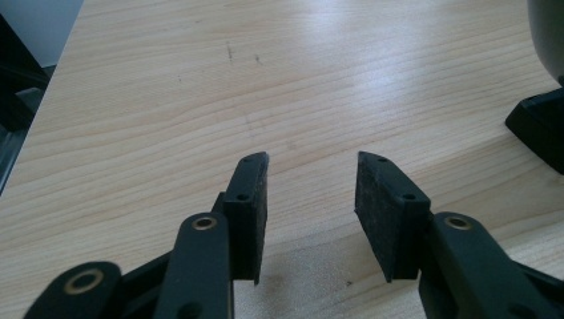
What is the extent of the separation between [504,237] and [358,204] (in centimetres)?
6.5

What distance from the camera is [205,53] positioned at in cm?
24.4

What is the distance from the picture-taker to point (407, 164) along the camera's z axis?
15.4cm

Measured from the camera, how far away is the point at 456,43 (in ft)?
0.740

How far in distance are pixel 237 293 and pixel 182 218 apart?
0.155 ft

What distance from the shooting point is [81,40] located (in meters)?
0.279

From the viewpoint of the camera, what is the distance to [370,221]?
94 millimetres

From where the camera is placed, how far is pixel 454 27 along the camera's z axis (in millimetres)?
241

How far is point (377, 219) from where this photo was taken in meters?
0.088

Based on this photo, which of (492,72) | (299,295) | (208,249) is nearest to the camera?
(208,249)

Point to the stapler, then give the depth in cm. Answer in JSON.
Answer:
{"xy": [539, 125], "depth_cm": 14.9}

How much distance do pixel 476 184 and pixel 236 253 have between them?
0.128 m

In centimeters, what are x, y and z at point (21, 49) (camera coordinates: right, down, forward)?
(-92.8, -39.0, 102.4)

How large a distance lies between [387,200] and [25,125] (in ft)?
4.818

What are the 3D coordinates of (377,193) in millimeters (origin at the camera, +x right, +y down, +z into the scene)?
(29, 10, 87)

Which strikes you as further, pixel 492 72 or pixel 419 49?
pixel 419 49

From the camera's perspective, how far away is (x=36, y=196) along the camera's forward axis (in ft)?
0.524
